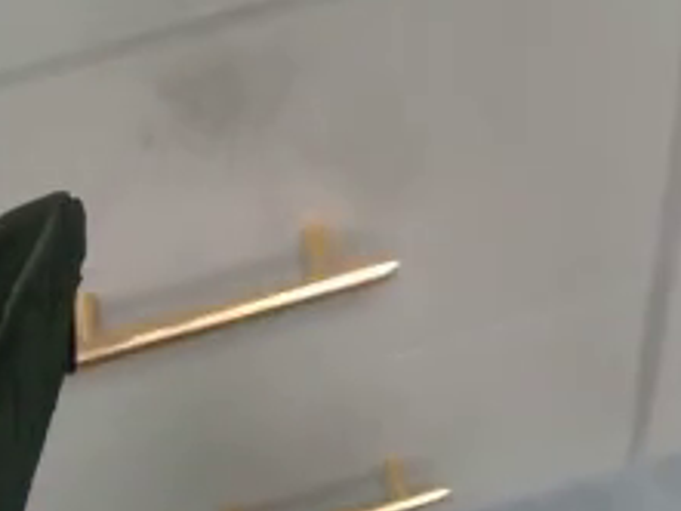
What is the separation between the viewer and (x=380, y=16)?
0.314 metres

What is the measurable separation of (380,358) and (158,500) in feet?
0.543

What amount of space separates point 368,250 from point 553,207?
76 millimetres

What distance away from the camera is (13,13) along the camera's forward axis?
0.288 meters

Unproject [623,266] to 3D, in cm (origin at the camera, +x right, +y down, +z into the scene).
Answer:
(12.6, 0.5, 44.0)

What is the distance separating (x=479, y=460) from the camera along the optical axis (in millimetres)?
575

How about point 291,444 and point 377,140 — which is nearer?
point 377,140

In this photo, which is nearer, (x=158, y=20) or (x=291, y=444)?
(x=158, y=20)

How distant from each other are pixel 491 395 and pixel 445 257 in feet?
0.425

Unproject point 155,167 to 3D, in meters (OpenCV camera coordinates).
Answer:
(-0.061, -0.029, 0.341)

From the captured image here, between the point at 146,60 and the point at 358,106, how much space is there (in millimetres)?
72

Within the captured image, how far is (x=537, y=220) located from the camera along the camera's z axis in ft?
1.322

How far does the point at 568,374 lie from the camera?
0.507 metres

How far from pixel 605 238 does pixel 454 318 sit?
0.246 ft

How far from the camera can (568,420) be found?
0.553 meters

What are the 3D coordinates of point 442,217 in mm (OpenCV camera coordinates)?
(40, -15, 389)

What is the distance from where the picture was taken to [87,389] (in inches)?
17.38

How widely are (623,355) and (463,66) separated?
228mm

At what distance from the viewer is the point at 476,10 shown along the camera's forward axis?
0.319 metres

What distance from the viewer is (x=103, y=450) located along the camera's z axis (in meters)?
0.488
